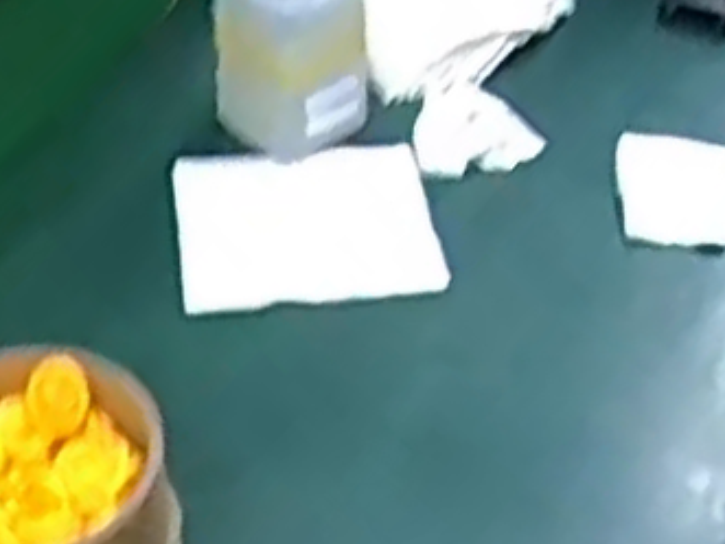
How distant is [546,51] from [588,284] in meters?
0.158

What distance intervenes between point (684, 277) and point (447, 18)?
20.6 centimetres

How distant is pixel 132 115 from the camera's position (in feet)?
2.123

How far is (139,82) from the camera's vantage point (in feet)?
2.148

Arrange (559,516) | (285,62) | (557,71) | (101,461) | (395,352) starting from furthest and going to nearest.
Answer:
1. (557,71)
2. (285,62)
3. (395,352)
4. (559,516)
5. (101,461)

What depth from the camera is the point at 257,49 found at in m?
0.598

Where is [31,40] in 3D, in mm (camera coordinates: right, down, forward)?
(-144, -101, 633)

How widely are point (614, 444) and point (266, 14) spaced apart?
22.3 centimetres

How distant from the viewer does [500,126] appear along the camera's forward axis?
2.096 ft

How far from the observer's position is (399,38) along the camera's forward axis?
2.341 ft

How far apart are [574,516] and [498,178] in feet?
0.618

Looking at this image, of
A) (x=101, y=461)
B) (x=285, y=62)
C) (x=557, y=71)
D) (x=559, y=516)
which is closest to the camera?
(x=101, y=461)

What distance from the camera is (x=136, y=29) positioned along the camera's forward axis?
2.166 feet

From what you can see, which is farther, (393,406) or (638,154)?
(638,154)

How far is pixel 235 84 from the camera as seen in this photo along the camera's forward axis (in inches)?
24.34

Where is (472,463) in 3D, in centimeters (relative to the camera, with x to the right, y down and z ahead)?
(3.7, 6.5, 50.2)

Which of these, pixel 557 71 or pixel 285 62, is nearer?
pixel 285 62

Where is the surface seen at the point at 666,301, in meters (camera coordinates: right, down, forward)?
(0.119, 0.011, 0.568)

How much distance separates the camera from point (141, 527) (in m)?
0.398

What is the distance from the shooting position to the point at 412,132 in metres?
0.642

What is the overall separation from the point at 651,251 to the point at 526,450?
12.9 centimetres

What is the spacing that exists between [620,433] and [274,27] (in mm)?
216

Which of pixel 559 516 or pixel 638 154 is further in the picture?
pixel 638 154
